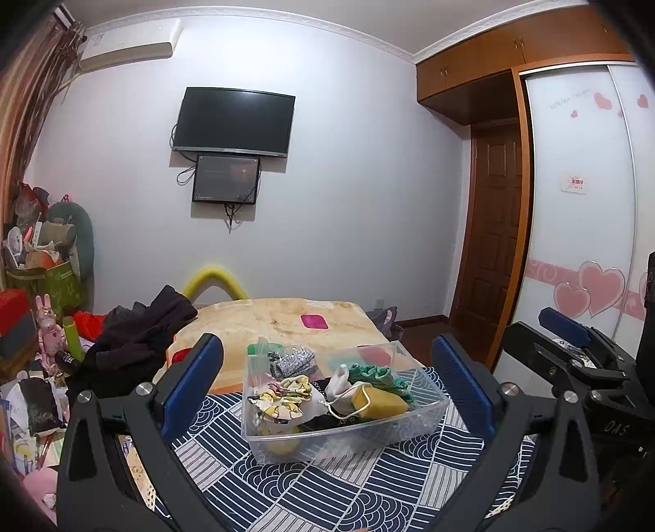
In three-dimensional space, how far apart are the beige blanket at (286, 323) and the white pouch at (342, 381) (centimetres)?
I get 56.9 cm.
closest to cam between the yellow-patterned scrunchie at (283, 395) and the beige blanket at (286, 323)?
The yellow-patterned scrunchie.
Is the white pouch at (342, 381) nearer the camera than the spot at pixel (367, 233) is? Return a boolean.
True
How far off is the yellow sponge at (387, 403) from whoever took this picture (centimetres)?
Approximately 24.3 cm.
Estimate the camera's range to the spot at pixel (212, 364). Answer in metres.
Maybe 0.101 m.
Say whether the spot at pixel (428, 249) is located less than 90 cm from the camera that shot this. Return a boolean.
False
